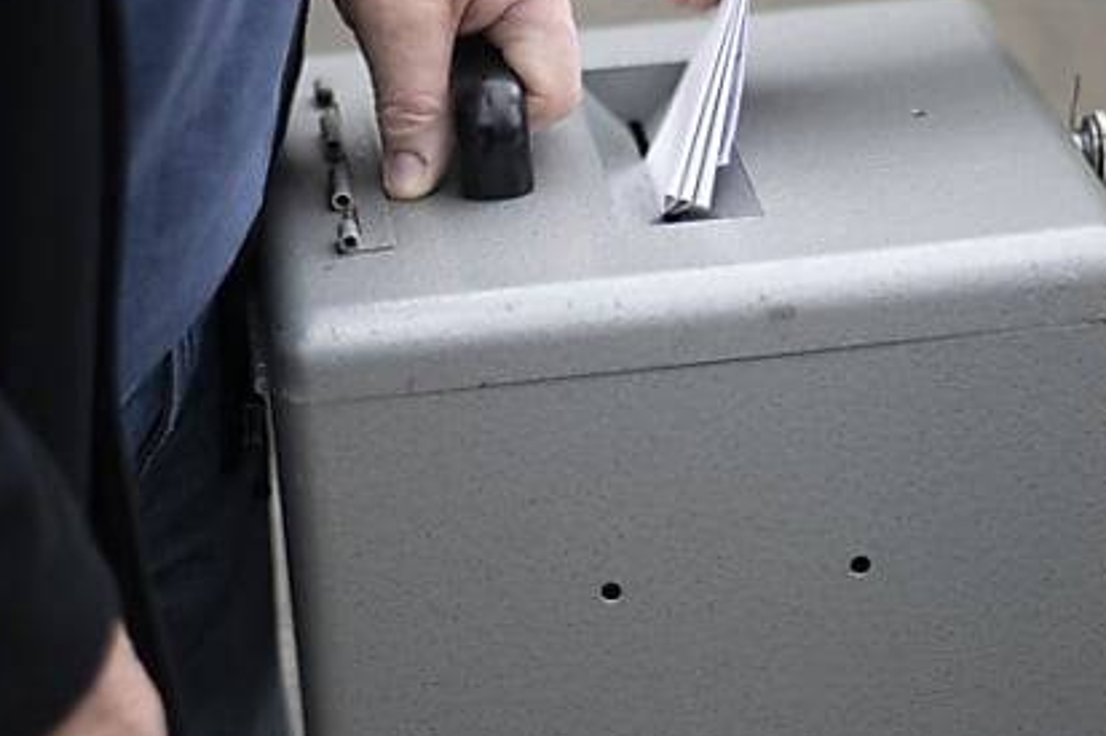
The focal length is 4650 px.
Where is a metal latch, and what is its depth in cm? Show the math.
Location: (341, 183)
Opposite edges: (317, 81), (368, 252)
Size in pixels = sqrt((368 - 317)**2 + (252 - 81)**2) = 178 px
Real size ~ 6.5 cm
Depth = focal length * real size / size in pixels = 4650 * 6.5 / 178 = 169.8 cm
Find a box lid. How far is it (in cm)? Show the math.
Location: (780, 252)
Opposite edges: (263, 268), (1085, 169)
Size in pixels = sqrt((1085 - 263)**2 + (268 - 169)**2) = 828 px
Real size ~ 29.6 cm
Depth = focal length * real size / size in pixels = 4650 * 29.6 / 828 = 166.2 cm
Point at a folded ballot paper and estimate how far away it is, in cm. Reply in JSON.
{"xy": [724, 57], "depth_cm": 174.2}
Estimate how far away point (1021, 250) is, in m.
1.64
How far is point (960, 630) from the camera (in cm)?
167.4
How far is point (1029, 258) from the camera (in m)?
1.63
